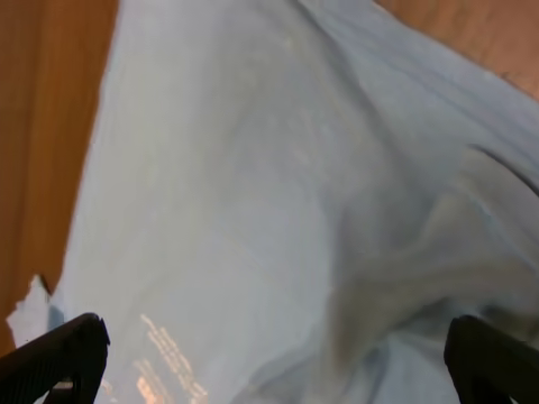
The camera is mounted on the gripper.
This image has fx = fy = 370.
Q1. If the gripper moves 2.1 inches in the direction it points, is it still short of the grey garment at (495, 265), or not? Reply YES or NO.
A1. NO.

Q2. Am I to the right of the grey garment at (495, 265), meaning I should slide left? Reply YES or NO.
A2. NO.

